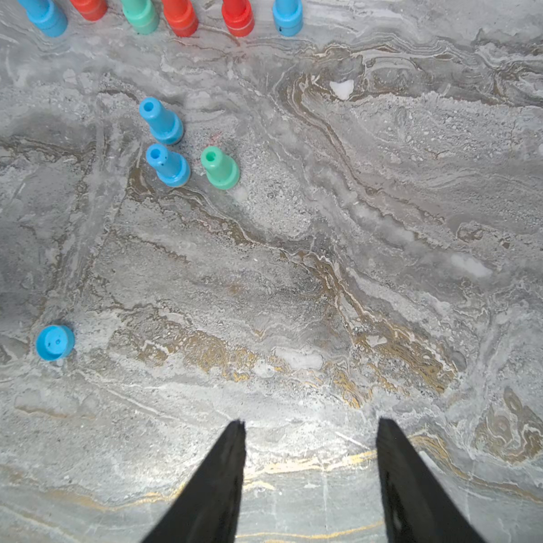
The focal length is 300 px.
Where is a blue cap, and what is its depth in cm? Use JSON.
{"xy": [54, 344], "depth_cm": 24.6}
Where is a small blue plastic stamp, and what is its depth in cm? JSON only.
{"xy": [48, 17], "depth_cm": 27.1}
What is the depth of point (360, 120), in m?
0.266
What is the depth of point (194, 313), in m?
0.250
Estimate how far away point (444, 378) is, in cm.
23.8
